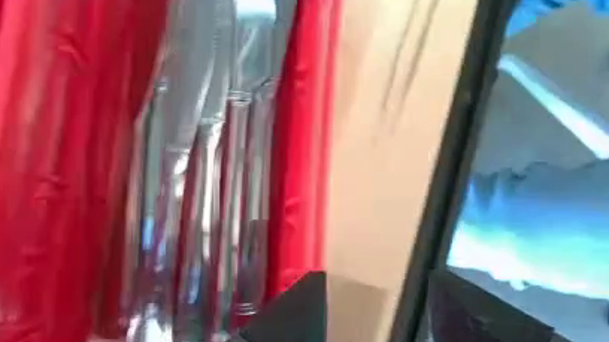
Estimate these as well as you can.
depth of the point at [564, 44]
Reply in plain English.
The point at [564, 44] appears at a camera distance of 98.0 cm.
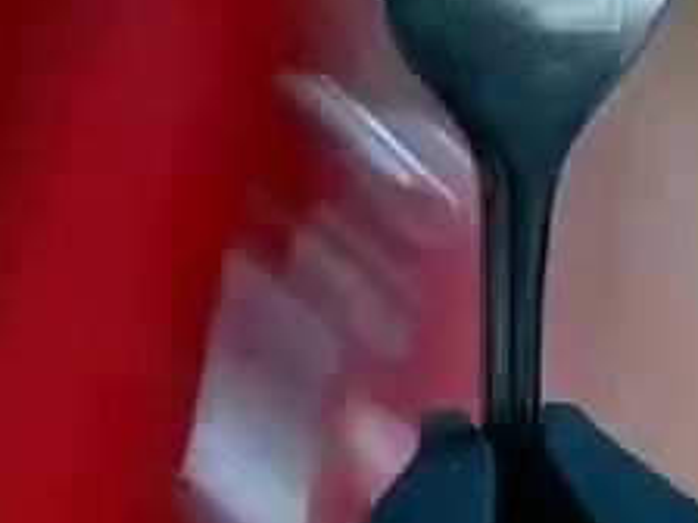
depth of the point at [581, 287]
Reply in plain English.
The point at [581, 287] appears at a camera distance of 29.5 cm.
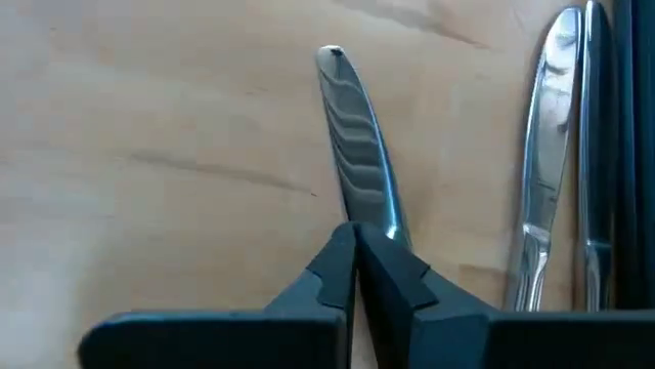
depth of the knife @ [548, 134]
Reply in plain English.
The knife @ [548, 134] appears at a camera distance of 13.0 cm.
